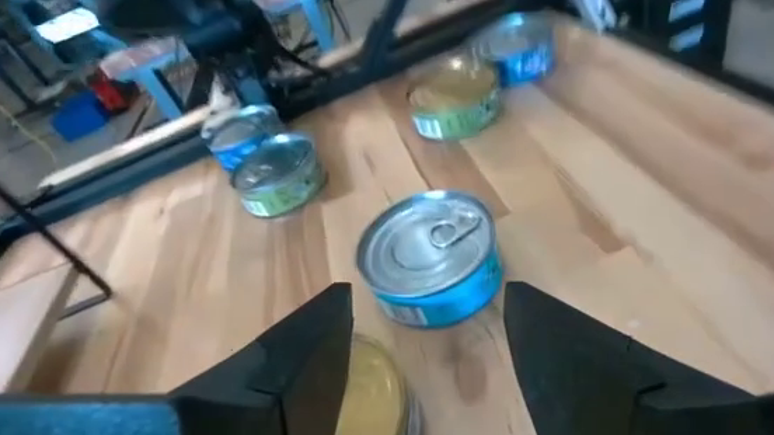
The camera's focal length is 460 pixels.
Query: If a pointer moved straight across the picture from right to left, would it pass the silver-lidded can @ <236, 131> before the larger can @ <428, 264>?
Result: no
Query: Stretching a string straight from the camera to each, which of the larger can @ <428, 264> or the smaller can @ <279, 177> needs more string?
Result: the smaller can
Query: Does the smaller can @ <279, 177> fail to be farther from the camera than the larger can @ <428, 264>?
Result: no
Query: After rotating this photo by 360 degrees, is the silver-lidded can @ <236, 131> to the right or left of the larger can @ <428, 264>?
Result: left
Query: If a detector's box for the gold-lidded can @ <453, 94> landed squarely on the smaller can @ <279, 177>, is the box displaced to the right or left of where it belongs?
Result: left
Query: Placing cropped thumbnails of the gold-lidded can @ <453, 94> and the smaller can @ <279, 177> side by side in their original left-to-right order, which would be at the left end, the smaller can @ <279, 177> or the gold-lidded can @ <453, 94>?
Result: the smaller can
